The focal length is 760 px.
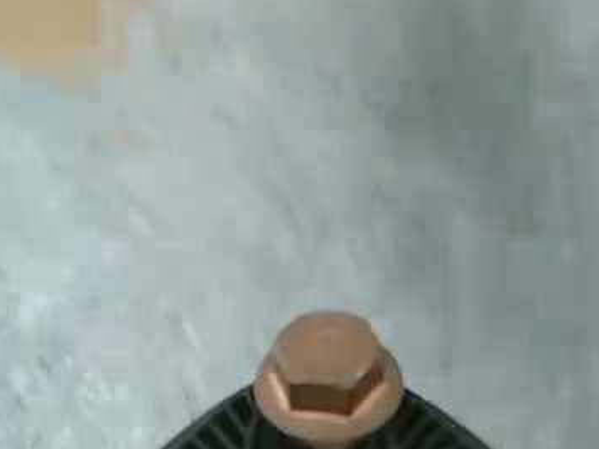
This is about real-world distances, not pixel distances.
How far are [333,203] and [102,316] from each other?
3.65 inches

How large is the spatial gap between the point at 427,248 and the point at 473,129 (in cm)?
4.3

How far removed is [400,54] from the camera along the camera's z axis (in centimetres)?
25.9

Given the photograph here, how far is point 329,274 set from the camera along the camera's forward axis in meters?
0.259

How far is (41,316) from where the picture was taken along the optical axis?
0.284m

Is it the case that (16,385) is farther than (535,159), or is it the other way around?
(16,385)

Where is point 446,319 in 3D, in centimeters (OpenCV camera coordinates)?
(4.9, 3.2, 24.8)

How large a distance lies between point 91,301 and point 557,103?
17.5 centimetres

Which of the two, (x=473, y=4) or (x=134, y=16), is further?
(x=134, y=16)

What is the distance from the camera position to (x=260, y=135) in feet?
0.885

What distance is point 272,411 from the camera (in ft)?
0.351

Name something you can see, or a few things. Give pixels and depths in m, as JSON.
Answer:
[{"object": "copper bolt", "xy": [328, 373], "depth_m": 0.103}]

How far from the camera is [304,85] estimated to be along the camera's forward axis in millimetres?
267

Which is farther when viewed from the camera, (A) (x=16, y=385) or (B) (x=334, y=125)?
(A) (x=16, y=385)

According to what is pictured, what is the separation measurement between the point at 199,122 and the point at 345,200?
59 millimetres

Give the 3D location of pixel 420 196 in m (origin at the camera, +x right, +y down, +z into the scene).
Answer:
(0.041, -0.009, 0.254)

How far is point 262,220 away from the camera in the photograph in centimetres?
26.7

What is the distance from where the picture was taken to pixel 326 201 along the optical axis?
262 millimetres
